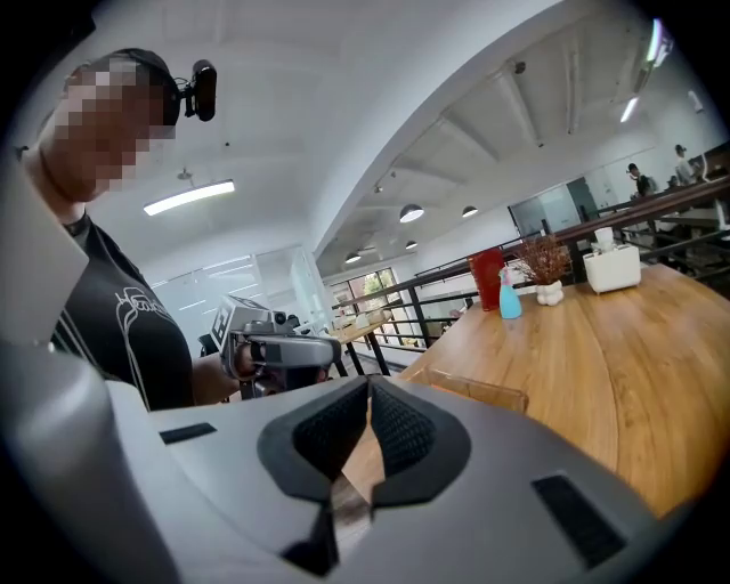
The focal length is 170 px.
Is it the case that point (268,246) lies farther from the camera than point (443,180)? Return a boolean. false
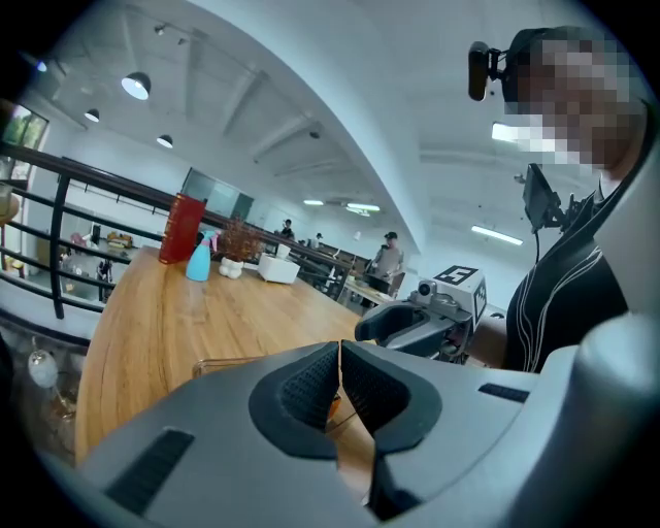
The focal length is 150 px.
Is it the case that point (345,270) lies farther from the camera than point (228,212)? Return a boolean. false
